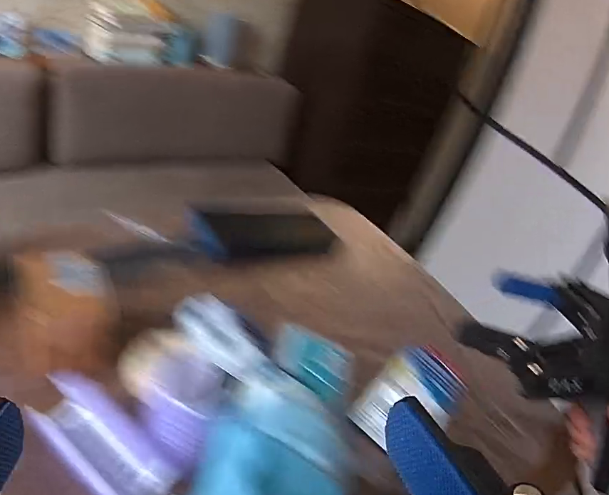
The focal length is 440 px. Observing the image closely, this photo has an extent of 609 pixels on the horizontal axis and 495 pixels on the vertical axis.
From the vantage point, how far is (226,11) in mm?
1615

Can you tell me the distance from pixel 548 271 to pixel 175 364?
1135 mm

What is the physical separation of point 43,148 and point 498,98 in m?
1.363

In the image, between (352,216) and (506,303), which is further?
(506,303)

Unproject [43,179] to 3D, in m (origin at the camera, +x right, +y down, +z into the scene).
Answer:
(-0.769, -0.224, 1.139)

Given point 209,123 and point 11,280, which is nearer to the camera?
point 11,280

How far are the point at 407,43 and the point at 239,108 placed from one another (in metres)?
0.782

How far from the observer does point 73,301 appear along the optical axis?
0.215 meters

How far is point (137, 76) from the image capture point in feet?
4.074

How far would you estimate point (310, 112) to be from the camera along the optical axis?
5.822 feet

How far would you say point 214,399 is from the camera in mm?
197

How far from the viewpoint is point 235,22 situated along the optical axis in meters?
1.564

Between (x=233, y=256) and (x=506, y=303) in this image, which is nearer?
(x=233, y=256)

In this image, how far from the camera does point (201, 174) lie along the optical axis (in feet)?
4.882

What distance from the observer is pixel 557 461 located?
33.0 cm

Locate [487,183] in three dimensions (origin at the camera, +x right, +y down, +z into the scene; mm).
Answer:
(522, -184, 1153)

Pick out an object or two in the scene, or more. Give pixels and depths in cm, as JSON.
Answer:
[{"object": "sofa", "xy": [36, 127], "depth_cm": 111.8}]

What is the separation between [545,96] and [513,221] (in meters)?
0.353
